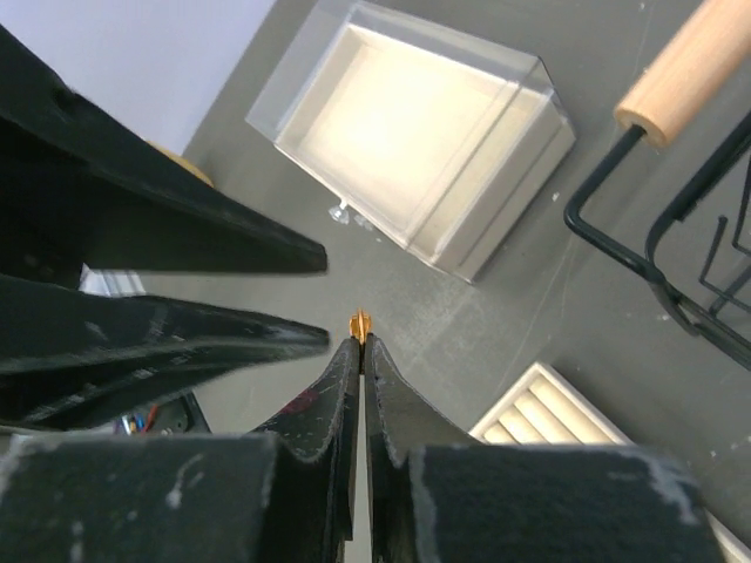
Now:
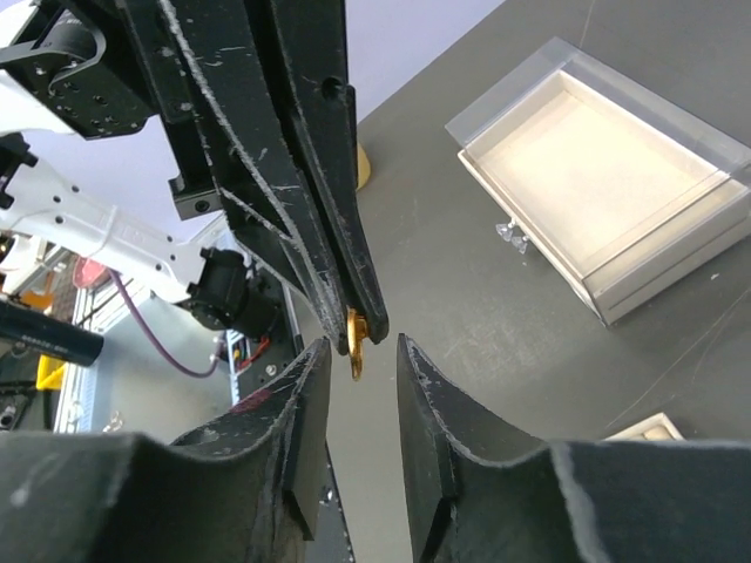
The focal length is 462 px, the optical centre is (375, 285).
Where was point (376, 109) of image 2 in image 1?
[201, 124]
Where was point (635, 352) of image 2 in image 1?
[503, 301]
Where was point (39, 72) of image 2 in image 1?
out of view
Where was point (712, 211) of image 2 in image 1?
[520, 131]
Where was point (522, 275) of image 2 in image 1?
[380, 252]
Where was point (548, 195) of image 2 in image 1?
[373, 161]
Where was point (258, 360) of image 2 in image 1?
[154, 426]
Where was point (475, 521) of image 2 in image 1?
on the gripper
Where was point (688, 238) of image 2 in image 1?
[507, 167]
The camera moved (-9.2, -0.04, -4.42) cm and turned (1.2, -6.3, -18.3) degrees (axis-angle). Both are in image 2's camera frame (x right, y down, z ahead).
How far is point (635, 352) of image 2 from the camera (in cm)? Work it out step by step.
Match in image 1: (503, 301)
Lens distortion: small
Corrected for the turn = (503, 301) rotated by (-1.2, 6.3, 18.3) degrees = (545, 360)
Parallax in x = 545 - 635 = -90 px
Pixels from centre = 545 - 375 = 170 px
Depth = (focal length * move right - pixels from centre * move ahead) / parallax = (462 * (-9.2) - 170 * (-4.42)) / (-90) = (-4250.4 - (-751.4)) / (-90) = -3499 / (-90) = 38.9 cm
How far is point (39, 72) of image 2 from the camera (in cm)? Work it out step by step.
Match in image 1: out of view, so can't triangulate
Depth ≈ 23.1 cm
